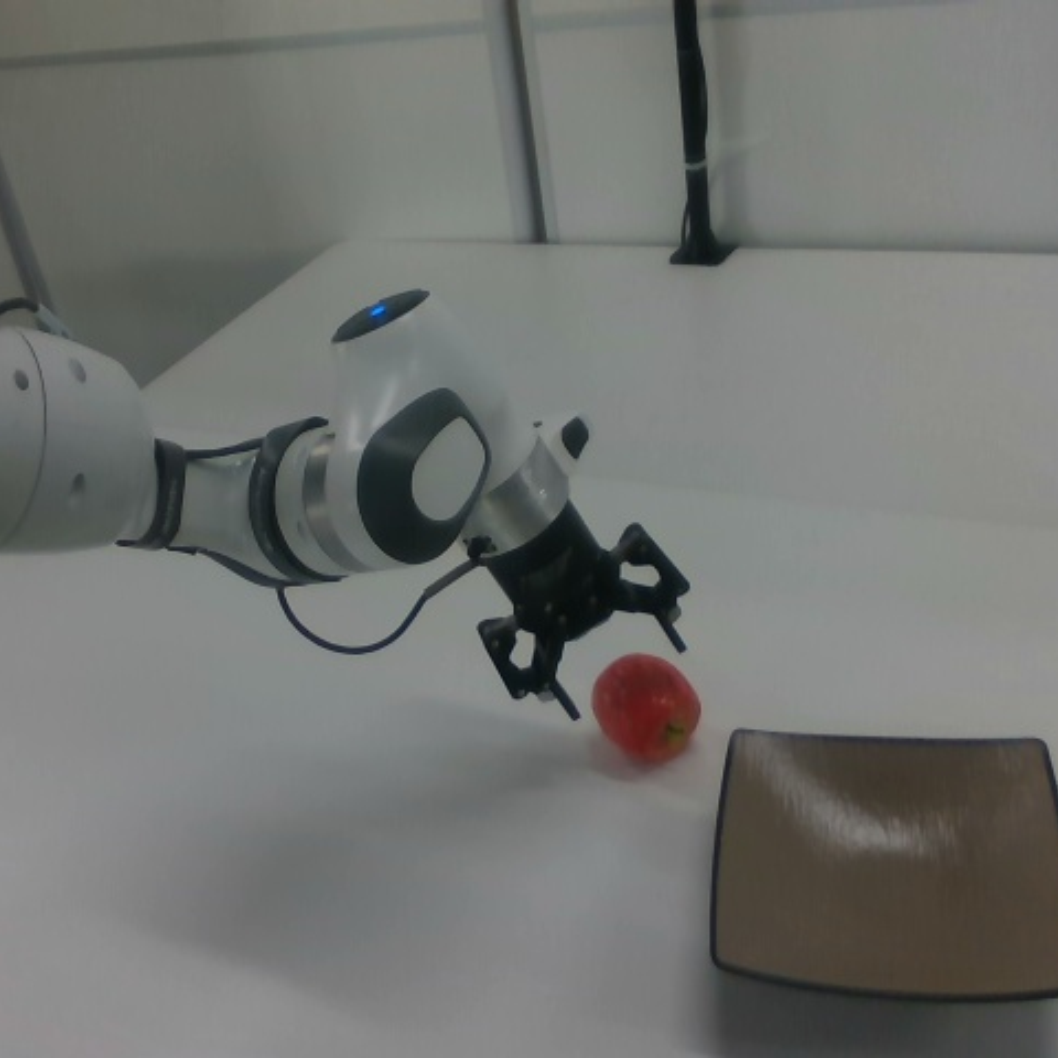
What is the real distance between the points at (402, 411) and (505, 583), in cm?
17.8
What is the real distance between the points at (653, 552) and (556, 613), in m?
0.08
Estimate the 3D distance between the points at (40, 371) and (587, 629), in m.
0.48
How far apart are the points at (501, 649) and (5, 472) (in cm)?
44.6
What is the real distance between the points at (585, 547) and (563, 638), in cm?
7.5
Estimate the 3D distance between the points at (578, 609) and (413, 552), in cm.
20.1
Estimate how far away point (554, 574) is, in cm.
90.4
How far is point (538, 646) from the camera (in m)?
0.97
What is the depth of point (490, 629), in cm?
95.6
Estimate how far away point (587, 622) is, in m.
0.96
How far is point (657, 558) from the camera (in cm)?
94.4
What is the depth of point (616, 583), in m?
0.95
